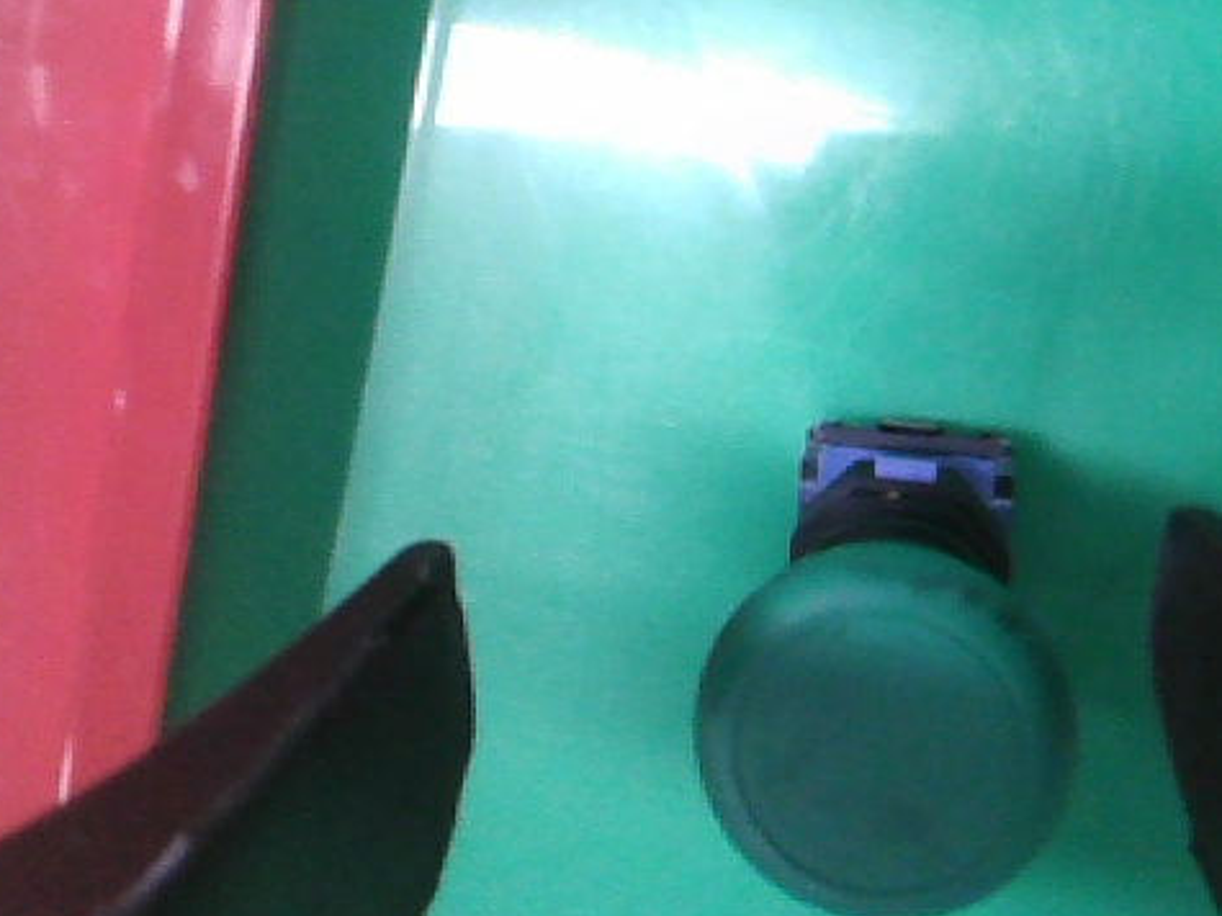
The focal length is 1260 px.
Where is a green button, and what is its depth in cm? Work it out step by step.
Position in the image: (883, 706)
Opposite edges: (698, 730), (1074, 730)
Size in pixels = 1074 - 698 = 376 px
Actual size: about 4.0 cm
Depth = focal length * actual size / size in pixels = 1260 * 4.0 / 376 = 13.4 cm
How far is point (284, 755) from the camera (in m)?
0.08
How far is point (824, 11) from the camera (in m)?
0.20
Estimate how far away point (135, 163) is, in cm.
21.1
